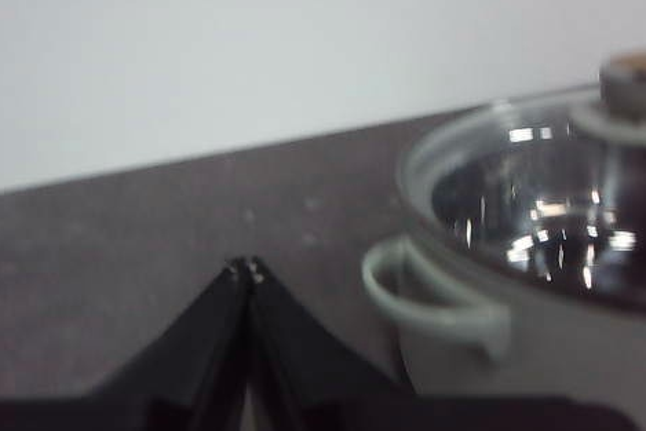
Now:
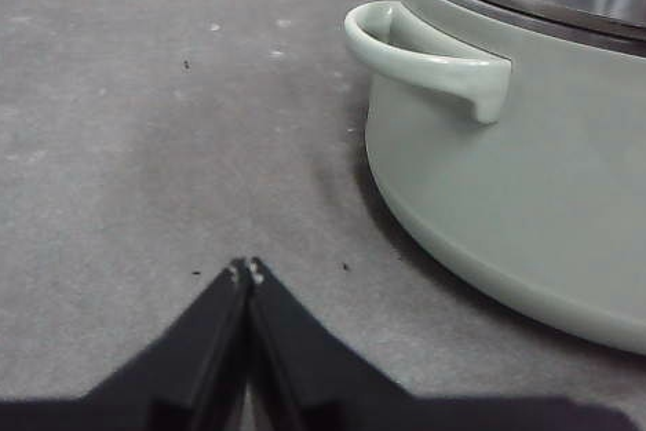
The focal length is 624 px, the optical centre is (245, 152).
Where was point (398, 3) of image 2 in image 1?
[407, 239]
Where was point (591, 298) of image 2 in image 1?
out of view
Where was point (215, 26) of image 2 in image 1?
[249, 215]
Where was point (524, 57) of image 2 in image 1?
[518, 309]
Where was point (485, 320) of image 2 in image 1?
out of view
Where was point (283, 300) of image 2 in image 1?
on the gripper
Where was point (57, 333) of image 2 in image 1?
out of view
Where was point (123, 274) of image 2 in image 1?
out of view
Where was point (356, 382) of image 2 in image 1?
on the gripper
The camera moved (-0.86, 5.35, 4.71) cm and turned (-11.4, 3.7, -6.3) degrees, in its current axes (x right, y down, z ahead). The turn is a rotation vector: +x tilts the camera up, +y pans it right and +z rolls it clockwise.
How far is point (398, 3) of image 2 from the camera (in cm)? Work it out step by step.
Same point in image 1: (407, 239)
Lens distortion: small
Corrected for the turn = (407, 239) rotated by (11.4, -3.7, 6.3) degrees = (360, 129)
Disparity in y = 129 - 3 = 126 px
Pixels from centre = 129 - 152 = -23 px
Depth = (focal length · move down - pixels from centre · move ahead) / disparity = (624 · 5.35 - (-23) · 4.71) / 126 = (3338.4 - (-108.33)) / 126 = 3446.73 / 126 = 27.4 cm
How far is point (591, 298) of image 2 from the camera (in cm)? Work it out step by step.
Same point in image 1: out of view, so can't triangulate
Depth ≈ 23.0 cm
